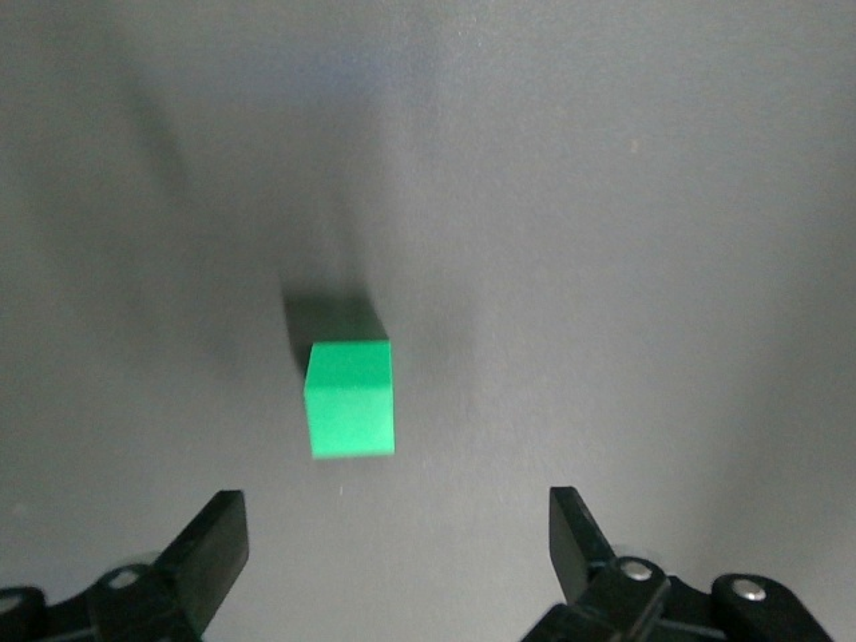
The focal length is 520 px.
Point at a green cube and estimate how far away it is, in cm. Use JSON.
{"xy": [349, 375], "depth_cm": 21.2}
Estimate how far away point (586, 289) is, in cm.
23.0
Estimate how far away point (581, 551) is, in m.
0.117
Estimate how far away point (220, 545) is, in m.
0.132
